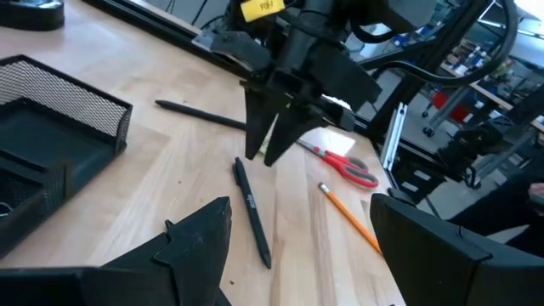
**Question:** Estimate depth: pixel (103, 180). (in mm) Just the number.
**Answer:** 240

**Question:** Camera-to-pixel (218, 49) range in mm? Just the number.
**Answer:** 232

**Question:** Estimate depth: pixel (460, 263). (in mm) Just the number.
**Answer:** 61

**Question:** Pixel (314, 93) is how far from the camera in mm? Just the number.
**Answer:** 277

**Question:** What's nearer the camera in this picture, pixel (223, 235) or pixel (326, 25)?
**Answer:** pixel (223, 235)

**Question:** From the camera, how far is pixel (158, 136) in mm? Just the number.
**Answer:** 317

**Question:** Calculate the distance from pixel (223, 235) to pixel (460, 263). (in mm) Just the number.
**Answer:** 67

